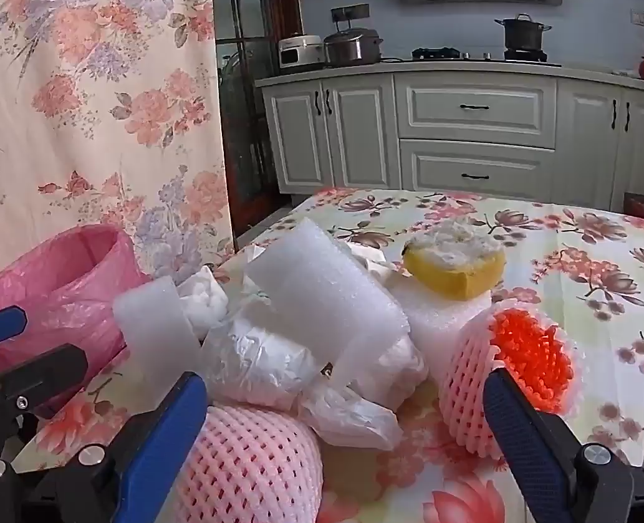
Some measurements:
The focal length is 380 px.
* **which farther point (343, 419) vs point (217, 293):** point (217, 293)
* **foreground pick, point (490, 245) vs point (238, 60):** point (490, 245)
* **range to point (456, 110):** 156.0 centimetres
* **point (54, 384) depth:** 12.6 centimetres
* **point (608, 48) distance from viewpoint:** 138.5 centimetres
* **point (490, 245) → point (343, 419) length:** 15.7 centimetres
